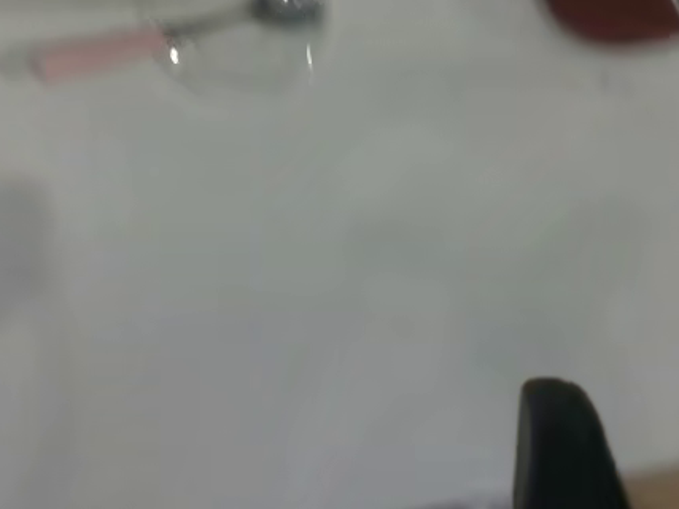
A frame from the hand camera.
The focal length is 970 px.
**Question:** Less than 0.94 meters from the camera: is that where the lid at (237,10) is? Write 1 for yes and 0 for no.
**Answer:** 1

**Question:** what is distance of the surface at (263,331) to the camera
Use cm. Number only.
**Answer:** 48.4

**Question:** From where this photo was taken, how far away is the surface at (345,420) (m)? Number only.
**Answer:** 0.510

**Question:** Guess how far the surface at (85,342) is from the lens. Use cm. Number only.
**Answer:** 44.6

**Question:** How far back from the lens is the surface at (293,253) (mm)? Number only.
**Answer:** 486

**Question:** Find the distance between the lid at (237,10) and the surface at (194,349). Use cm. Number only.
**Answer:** 16.2

